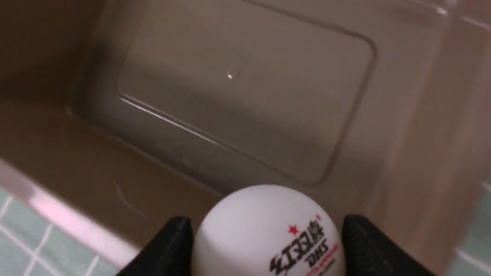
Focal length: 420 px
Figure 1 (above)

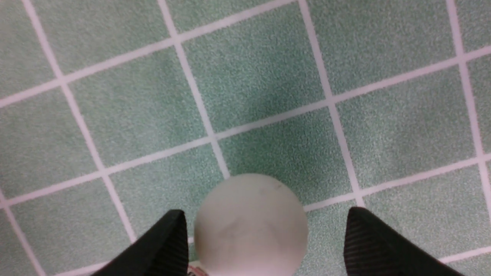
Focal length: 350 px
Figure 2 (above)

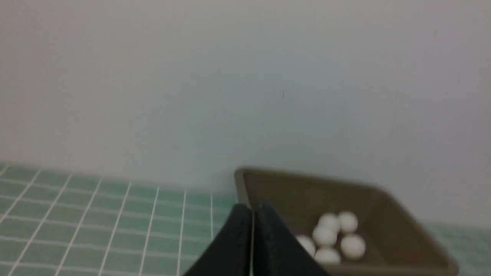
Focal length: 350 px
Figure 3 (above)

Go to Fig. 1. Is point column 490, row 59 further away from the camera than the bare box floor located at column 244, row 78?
No
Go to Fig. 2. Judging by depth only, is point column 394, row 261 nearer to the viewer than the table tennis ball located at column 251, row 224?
Yes
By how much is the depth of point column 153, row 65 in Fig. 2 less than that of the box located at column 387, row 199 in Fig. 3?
36.1 cm
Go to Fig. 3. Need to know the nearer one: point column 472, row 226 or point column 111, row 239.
Point column 111, row 239
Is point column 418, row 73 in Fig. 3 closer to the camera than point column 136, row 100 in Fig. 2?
No
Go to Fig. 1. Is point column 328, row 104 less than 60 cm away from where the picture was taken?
Yes
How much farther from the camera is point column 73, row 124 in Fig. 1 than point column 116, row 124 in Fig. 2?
19.8 cm
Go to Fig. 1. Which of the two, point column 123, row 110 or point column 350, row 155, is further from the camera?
Point column 123, row 110
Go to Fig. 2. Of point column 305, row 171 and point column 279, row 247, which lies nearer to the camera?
Point column 279, row 247
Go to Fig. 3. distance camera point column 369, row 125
51.6 cm
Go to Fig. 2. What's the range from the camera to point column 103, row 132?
13.9 cm
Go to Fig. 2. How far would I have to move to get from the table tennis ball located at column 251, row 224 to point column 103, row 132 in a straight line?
7.4 cm
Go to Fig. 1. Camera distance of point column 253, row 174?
29.5 cm
